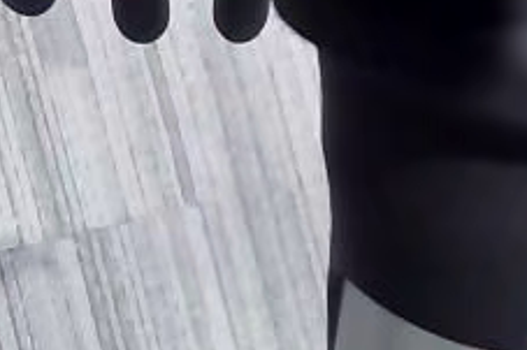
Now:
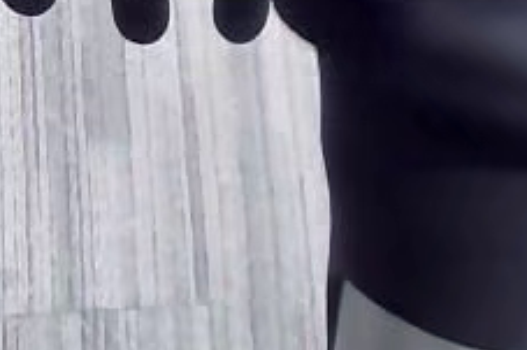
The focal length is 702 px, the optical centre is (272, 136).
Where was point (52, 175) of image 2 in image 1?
[14, 108]
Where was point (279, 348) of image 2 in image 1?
[278, 236]
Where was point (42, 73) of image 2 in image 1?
out of view
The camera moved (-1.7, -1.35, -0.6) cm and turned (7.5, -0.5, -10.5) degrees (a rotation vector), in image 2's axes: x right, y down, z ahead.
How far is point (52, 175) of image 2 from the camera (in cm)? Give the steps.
Match in image 1: (14, 108)
Lens distortion: small
Without the rotation = (14, 108) rotated by (-7.5, 0.5, 10.5) degrees = (22, 154)
Disparity in x = 22 − 52 = -30 px
Pixels from centre = 22 − 272 = -250 px
Depth = (focal length × move right − pixels from centre × move ahead) ÷ disparity = (702 × (-1.7) − (-250) × (-0.6)) ÷ (-30) = (-1193.4 − 150) ÷ (-30) = -1343.4 ÷ (-30) = 44.8 cm
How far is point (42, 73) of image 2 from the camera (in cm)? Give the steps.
Match in image 1: out of view, so can't triangulate
Estimated depth ≈ 46.1 cm
